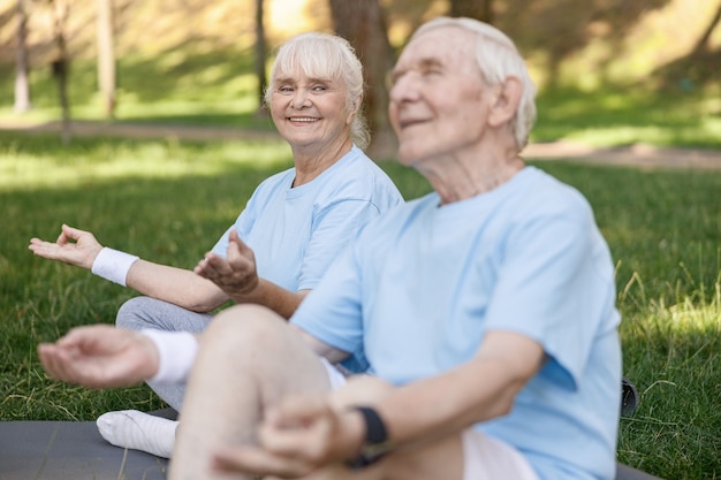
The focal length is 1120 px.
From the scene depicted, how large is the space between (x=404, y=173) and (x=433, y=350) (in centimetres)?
849

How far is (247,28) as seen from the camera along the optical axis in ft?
108

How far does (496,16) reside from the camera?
86.6 feet

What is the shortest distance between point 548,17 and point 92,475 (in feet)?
79.2

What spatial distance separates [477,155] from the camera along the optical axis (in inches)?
91.7

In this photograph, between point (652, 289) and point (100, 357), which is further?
point (652, 289)

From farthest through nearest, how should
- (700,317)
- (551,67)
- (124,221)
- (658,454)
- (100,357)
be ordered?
1. (551,67)
2. (124,221)
3. (700,317)
4. (658,454)
5. (100,357)

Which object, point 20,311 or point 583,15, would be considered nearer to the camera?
point 20,311

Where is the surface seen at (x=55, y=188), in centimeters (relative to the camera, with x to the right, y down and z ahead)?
(-276, -47, 1014)

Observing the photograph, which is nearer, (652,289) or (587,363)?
(587,363)

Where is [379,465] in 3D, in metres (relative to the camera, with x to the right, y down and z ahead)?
(0.03, 0.40, 1.96)

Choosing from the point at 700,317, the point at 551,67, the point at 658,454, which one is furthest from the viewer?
the point at 551,67

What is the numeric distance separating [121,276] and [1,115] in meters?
21.5

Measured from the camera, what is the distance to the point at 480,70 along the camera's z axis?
2.29m

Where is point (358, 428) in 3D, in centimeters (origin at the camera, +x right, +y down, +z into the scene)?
(0, 30, 180)

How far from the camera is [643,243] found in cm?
682

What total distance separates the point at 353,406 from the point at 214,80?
27339 millimetres

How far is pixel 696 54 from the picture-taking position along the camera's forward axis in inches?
856

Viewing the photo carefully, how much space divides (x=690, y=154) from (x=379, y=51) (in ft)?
12.9

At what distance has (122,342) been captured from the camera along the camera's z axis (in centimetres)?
220

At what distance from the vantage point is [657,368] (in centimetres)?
427

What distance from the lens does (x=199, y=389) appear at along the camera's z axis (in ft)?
6.73

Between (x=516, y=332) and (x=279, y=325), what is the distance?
450 millimetres
